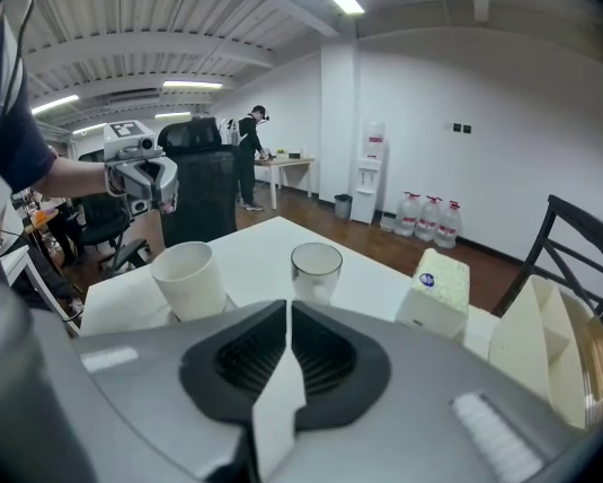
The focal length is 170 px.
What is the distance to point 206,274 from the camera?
20.2 centimetres

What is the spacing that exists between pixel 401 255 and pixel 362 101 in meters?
1.845

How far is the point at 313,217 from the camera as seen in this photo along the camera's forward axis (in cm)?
223.9

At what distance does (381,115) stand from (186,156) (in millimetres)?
2060

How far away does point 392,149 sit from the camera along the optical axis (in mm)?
1689

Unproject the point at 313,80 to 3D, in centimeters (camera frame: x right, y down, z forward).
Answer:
(21.6, -234.1, 185.7)

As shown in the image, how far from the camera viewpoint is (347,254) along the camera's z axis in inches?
15.55

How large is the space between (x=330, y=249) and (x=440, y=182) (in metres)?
2.022

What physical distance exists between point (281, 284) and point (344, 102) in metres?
2.293

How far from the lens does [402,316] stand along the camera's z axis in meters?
0.237

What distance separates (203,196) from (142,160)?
0.570 metres

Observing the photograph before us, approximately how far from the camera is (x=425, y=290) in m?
0.197

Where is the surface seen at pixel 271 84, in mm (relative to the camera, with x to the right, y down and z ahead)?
(-533, -2852, 2304)

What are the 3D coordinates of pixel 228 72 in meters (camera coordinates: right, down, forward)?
(-1.582, -3.631, 2.444)

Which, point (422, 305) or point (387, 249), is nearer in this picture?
point (422, 305)

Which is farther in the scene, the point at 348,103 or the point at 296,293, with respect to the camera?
the point at 348,103

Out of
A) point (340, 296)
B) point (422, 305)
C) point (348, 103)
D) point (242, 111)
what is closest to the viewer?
point (422, 305)

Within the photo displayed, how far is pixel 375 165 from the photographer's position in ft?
5.462

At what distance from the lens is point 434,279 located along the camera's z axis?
20.9 centimetres

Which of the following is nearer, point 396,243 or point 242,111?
point 396,243

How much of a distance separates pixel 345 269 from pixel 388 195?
78.69 inches

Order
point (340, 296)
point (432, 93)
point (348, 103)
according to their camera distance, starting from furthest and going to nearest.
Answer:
point (348, 103), point (432, 93), point (340, 296)

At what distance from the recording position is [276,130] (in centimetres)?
269.9
